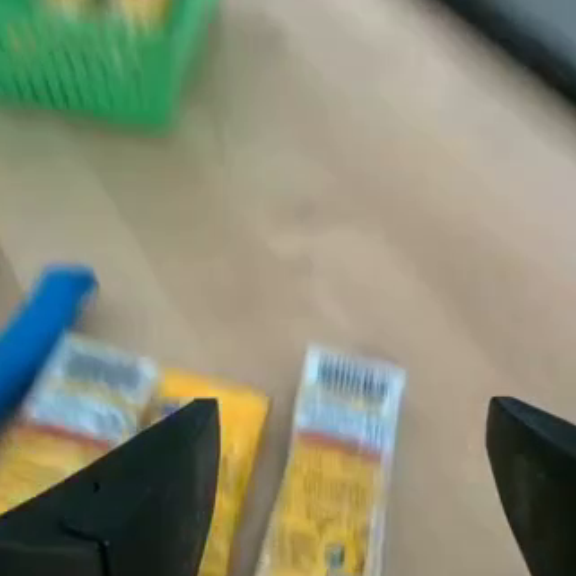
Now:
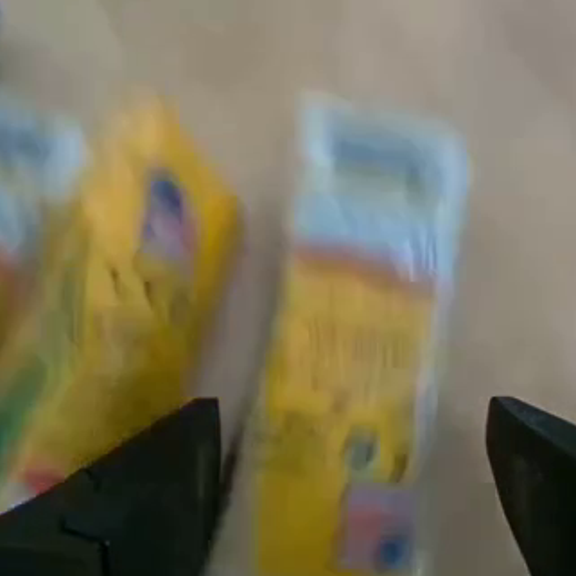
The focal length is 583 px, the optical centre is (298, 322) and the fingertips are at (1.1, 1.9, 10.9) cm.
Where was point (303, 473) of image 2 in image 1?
[299, 570]
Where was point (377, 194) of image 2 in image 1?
[347, 401]
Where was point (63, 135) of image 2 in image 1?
[145, 364]
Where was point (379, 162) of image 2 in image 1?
[350, 381]
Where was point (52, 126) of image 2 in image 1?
[139, 361]
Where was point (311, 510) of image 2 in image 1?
out of view
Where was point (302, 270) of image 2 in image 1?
[302, 445]
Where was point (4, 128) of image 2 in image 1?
[110, 363]
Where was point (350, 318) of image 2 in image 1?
[330, 475]
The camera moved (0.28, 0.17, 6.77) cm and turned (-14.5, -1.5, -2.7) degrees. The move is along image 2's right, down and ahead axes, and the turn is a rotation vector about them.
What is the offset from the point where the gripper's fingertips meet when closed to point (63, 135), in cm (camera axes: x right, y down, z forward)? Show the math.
Match in image 1: (145, 364)
Lens distortion: small
Corrected for the turn = (145, 364) rotated by (14.5, 1.5, 2.7) degrees = (161, 208)
Shift in x = 161 − 63 = 98 px
Pixels from centre = 161 − 298 = -137 px
Depth = (focal length × move right − pixels from centre × move ahead) ÷ shift = (583 × 0.28 − (-137) × 6.77) ÷ 98 = (163.24 − (-927.49)) ÷ 98 = 1090.73 ÷ 98 = 11.1 cm
Right of the camera = (x − centre x) × depth ÷ focal length = (63 − 298) × 11.1 ÷ 583 = -4.5 cm
Down from the camera = (y − centre y) × depth ÷ focal length = (135 − 322) × 11.1 ÷ 583 = -3.6 cm
From the fingertips = (right, down, depth) − fingertips = (-4.5, -3.6, 11.1) − (1.1, 1.9, 10.9) = (-5.6, -5.5, 0.2) cm
Is that point where the fingertips would close? no
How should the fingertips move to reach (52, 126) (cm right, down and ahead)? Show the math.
Match in image 1: (139, 361)
Lens distortion: small
Corrected for the turn = (139, 361) rotated by (14.5, 1.5, 2.7) degrees = (155, 205)
Shift in x = 155 − 52 = 103 px
Pixels from centre = 155 − 298 = -143 px
Depth = (focal length × move right − pixels from centre × move ahead) ÷ shift = (583 × 0.28 − (-143) × 6.77) ÷ 103 = (163.24 − (-968.11)) ÷ 103 = 1131.35 ÷ 103 = 11.0 cm
Right of the camera = (x − centre x) × depth ÷ focal length = (52 − 298) × 11.0 ÷ 583 = -4.6 cm
Down from the camera = (y − centre y) × depth ÷ focal length = (126 − 322) × 11.0 ÷ 583 = -3.7 cm
From the fingertips = (right, down, depth) − fingertips = (-4.6, -3.7, 11.0) − (1.1, 1.9, 10.9) = (-5.7, -5.6, 0.1) cm
Is that point where the fingertips would close? no
